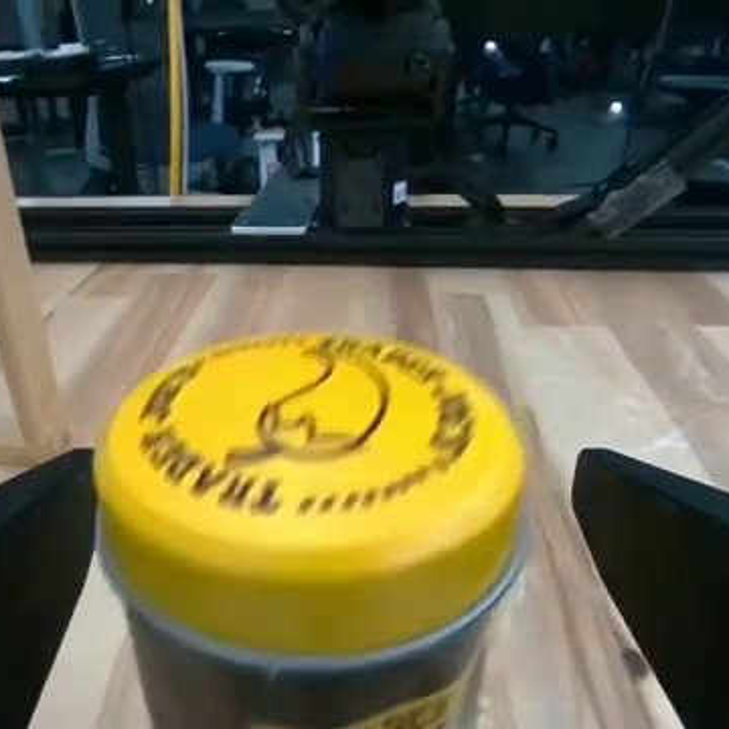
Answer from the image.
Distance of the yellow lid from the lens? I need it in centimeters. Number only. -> 5.9
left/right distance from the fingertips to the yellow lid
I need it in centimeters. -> 0.9 to the left
